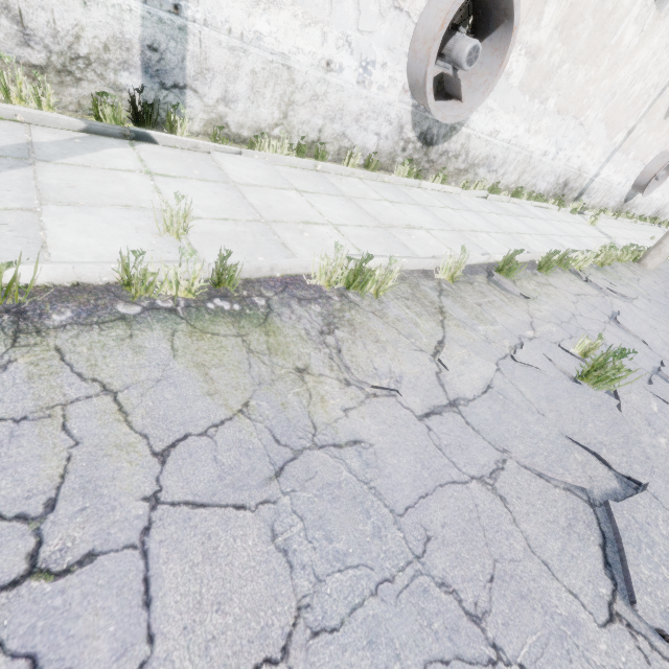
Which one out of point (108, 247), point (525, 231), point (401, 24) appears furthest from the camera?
point (525, 231)

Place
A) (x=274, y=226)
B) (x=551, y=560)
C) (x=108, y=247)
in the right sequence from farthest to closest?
(x=274, y=226) > (x=108, y=247) > (x=551, y=560)

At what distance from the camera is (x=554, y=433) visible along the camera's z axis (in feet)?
8.88

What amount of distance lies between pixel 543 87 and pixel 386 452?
11.2m

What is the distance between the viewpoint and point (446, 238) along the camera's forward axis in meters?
5.74

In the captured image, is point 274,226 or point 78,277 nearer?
point 78,277

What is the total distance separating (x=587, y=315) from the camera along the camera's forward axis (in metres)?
5.25

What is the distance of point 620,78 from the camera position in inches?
413

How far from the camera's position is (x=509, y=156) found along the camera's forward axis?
10148 millimetres

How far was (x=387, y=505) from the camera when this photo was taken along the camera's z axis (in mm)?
1851

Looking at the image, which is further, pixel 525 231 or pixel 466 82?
pixel 525 231

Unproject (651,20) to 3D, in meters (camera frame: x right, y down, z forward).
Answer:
(8.89, -8.80, 9.38)

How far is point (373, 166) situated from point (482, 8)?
137 inches

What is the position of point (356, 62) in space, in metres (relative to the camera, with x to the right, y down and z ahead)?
(0.40, -4.80, 5.89)

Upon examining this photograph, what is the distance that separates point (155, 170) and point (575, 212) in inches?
622

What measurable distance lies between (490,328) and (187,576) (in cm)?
358

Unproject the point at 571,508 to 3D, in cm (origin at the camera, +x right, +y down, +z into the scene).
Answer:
(160, 118, 227)

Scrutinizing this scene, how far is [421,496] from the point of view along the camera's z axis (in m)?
1.96

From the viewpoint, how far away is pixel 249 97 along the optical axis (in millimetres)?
5375

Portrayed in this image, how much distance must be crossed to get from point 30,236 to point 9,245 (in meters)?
0.16

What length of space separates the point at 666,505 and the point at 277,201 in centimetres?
491

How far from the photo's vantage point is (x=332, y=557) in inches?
61.9
